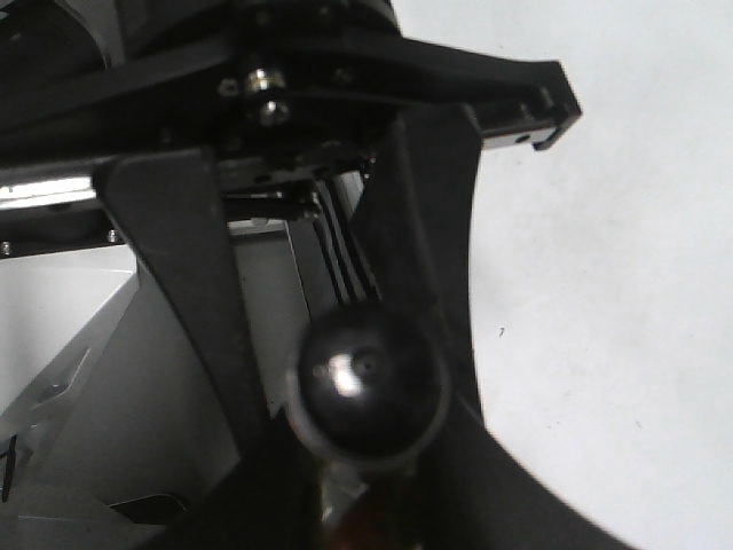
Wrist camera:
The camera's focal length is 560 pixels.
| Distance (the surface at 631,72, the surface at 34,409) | 45.8cm. |
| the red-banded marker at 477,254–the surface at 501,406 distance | Not in view. |
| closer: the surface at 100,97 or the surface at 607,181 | The surface at 100,97. |
